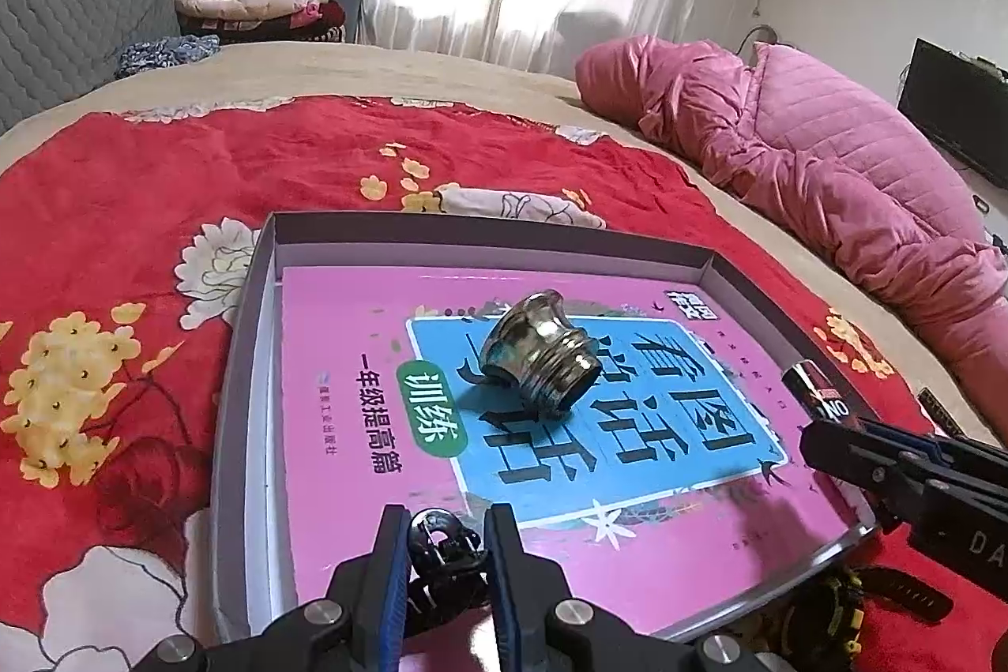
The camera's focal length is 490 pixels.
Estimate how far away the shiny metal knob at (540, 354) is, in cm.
17.2
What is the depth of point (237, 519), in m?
0.114
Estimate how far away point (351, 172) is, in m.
0.320
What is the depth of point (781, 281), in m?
0.405
